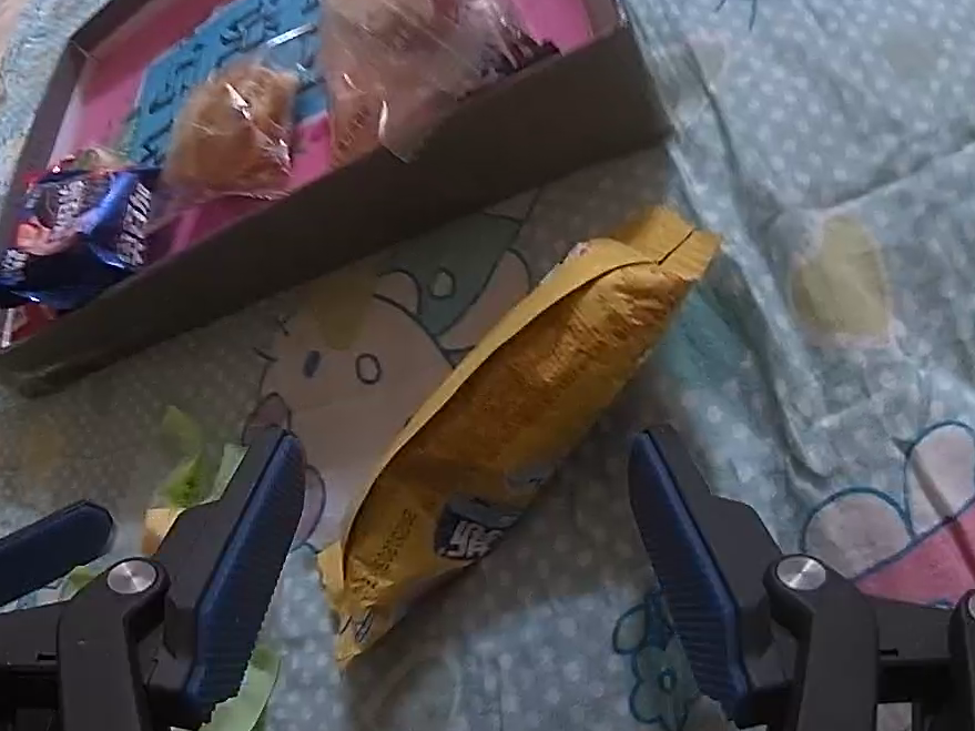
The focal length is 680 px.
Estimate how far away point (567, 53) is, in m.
0.141
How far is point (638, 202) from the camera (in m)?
0.159
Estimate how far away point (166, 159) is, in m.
0.214
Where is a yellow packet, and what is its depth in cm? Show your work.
Pixel: (476, 452)
Opposite edges: (443, 380), (552, 470)
Apparent size = √((552 - 443)² + (470 - 380)²) = 141 px
Actual size ≈ 2.8 cm
Distance from the camera = focal length × actual size / apparent size = 680 × 2.8 / 141 = 13.5 cm
